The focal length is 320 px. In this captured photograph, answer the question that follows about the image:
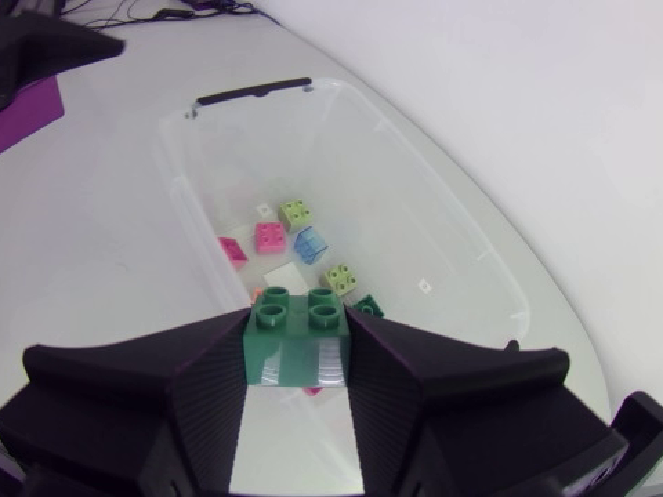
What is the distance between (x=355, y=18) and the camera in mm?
525

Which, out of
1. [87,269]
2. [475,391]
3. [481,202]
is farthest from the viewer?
[481,202]

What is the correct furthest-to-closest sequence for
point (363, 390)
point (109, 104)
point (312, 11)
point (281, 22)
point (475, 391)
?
point (281, 22) > point (312, 11) > point (109, 104) > point (363, 390) > point (475, 391)

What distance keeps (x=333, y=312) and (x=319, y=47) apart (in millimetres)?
728

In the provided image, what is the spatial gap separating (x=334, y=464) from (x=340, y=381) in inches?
10.43

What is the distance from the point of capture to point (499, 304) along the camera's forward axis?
0.750 feet

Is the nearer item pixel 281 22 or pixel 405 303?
pixel 405 303

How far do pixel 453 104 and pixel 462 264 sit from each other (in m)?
0.39

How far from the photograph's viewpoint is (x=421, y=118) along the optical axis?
1.866 ft

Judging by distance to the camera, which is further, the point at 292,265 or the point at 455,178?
the point at 455,178

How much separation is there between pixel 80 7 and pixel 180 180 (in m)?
1.11

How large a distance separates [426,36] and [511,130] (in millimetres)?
226

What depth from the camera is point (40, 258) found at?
26.3 cm

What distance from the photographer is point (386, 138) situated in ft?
0.86

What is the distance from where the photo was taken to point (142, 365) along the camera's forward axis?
4.3 cm

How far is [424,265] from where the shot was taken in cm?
27.9

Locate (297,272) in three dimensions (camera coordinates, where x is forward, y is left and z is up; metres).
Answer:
(0.363, 0.039, -0.028)

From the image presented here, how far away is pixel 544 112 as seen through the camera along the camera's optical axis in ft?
1.27

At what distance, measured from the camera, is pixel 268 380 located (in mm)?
90

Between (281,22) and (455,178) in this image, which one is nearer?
(455,178)

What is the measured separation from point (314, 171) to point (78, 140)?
1.249 feet

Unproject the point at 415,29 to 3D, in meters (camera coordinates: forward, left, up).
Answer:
(0.461, -0.165, 0.396)

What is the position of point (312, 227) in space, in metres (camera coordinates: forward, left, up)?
(0.393, 0.023, 0.027)
